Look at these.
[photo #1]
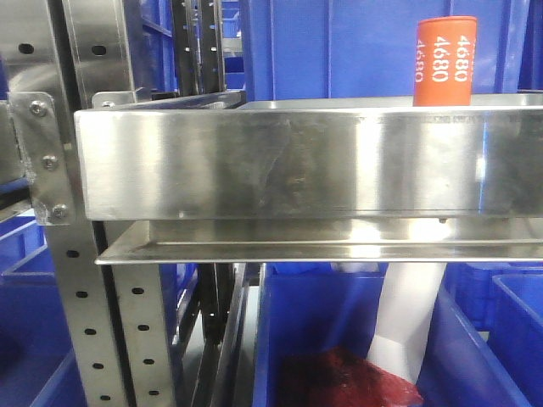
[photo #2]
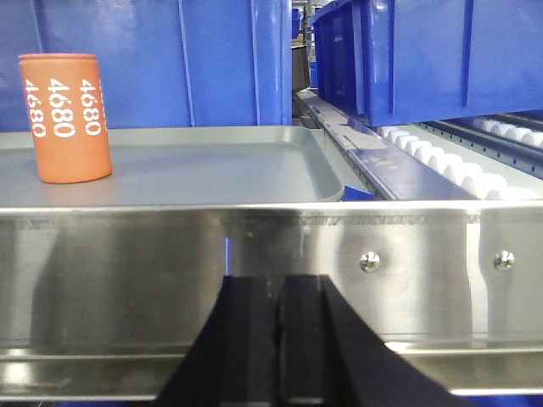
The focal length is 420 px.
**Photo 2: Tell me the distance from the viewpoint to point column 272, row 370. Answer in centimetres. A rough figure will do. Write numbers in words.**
seven centimetres

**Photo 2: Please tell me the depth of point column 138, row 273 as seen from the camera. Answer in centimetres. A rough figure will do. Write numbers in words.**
nineteen centimetres

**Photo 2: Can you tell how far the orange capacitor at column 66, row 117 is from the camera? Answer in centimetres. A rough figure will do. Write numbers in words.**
twenty-seven centimetres

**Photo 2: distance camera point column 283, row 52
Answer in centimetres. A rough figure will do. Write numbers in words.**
forty-two centimetres

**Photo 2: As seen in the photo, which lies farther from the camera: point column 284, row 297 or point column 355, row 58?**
point column 355, row 58

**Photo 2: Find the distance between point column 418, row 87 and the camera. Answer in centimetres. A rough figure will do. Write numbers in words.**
fifty-six centimetres

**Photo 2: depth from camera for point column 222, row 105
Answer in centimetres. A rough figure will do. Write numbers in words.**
forty-three centimetres

